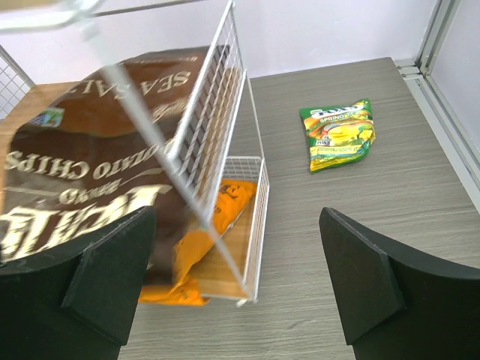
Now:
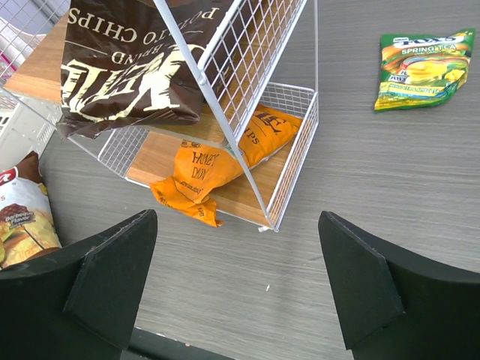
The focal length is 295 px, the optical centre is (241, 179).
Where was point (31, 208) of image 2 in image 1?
out of view
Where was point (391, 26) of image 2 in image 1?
[305, 102]
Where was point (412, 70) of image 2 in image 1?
[332, 135]
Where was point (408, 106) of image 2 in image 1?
[337, 164]
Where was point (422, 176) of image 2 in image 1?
[366, 222]
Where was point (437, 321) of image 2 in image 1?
on the gripper
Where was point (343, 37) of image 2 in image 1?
[269, 114]
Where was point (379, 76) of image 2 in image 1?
[306, 142]
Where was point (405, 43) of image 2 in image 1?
[320, 113]
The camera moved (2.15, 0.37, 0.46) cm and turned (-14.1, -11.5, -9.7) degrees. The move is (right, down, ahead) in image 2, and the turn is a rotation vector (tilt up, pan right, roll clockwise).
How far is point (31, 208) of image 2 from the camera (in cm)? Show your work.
Same point in image 1: out of view, so can't triangulate
Estimated depth ≈ 49.4 cm
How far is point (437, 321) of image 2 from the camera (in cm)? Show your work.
Same point in image 1: it moves with the camera, so can't triangulate
Estimated depth ≈ 6.0 cm
